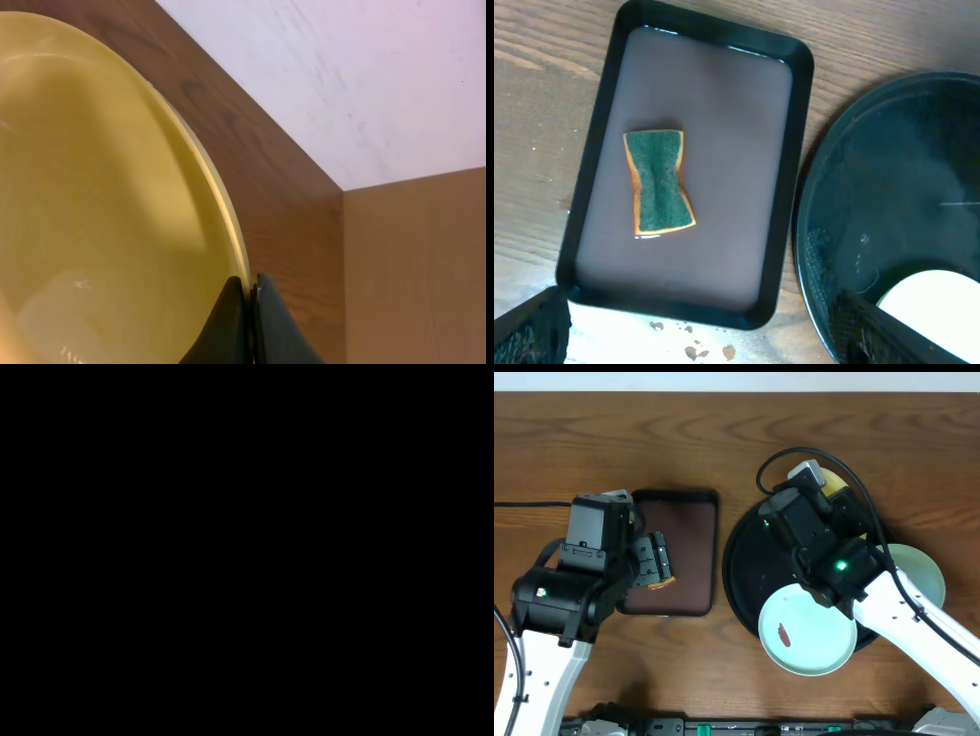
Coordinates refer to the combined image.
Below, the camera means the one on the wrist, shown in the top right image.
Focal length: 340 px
How far would my fingertips travel in a straight line to get to the green sponge at pixel (658, 184)?
1) 20.9 centimetres
2) 14.2 centimetres
Answer:
1)
